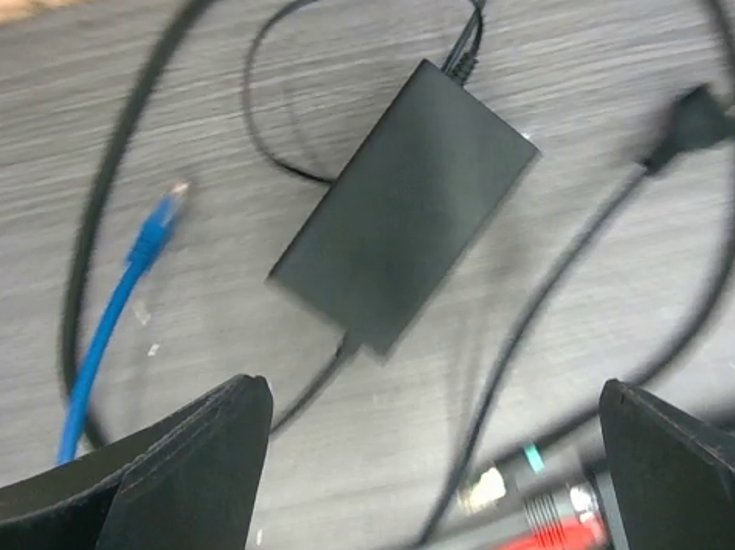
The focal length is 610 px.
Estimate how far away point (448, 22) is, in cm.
26.3
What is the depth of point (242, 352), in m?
0.280
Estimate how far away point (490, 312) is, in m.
0.280
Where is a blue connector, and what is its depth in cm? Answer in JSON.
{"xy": [160, 225], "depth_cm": 25.4}
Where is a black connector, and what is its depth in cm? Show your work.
Location: (701, 124)
Opposite edges: (674, 104), (697, 150)
Span in pixels = √((697 - 674)² + (150 - 104)²) = 51 px
Physical span ≈ 2.2 cm
Distance = focal length × physical span / span in pixels = 610 × 2.2 / 51 = 26.3 cm
